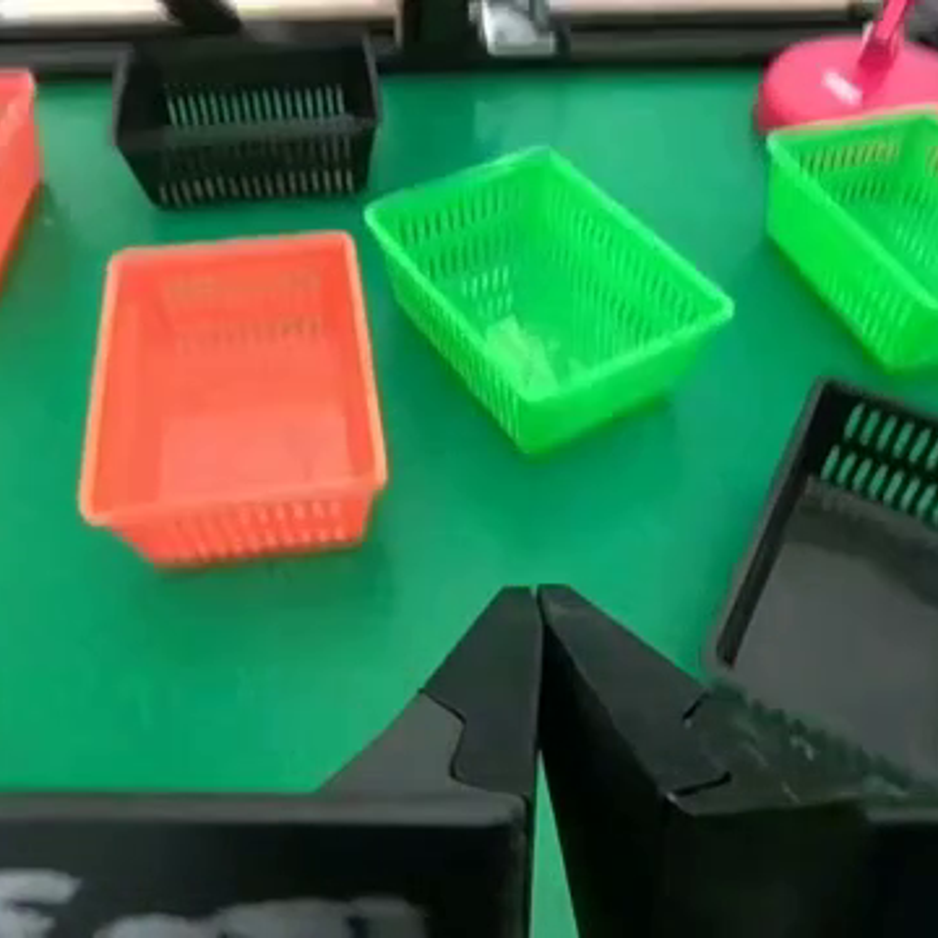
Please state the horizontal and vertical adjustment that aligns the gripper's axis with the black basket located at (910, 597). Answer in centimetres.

right by 17.1, then down by 10.6

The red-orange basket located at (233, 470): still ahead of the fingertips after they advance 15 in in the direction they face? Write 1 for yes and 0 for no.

0

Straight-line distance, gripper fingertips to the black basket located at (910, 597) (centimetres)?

28.3

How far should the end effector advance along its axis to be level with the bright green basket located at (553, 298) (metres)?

0.349

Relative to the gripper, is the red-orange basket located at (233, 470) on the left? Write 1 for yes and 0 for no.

1

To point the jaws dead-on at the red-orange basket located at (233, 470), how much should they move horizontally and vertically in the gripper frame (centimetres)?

left by 10.5, then down by 7.2

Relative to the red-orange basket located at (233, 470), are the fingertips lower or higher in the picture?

lower

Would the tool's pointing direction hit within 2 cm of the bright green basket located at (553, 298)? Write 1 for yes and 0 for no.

0

